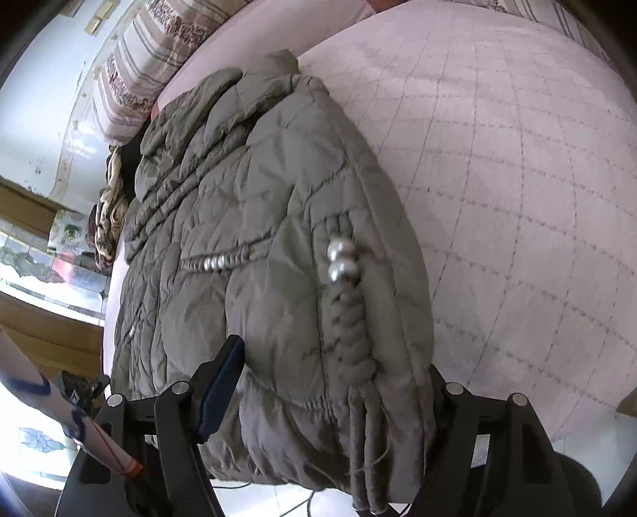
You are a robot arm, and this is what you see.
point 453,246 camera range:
11.7 centimetres
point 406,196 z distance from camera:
14.4 centimetres
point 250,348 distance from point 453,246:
11.8 centimetres
